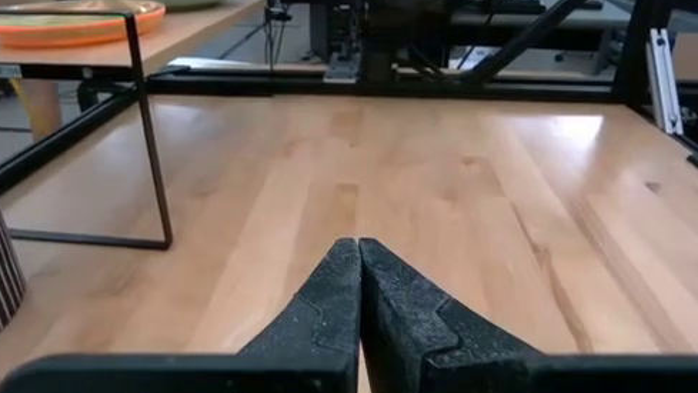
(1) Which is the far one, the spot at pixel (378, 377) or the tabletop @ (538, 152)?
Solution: tabletop @ (538, 152)
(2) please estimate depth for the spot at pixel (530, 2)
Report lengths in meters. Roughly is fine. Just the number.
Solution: 0.90
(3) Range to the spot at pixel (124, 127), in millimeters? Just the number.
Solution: 584
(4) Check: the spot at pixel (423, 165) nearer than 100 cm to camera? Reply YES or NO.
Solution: YES
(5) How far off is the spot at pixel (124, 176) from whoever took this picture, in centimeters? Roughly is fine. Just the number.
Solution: 47
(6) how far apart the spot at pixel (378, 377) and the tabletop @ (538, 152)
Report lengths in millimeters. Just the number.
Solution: 507
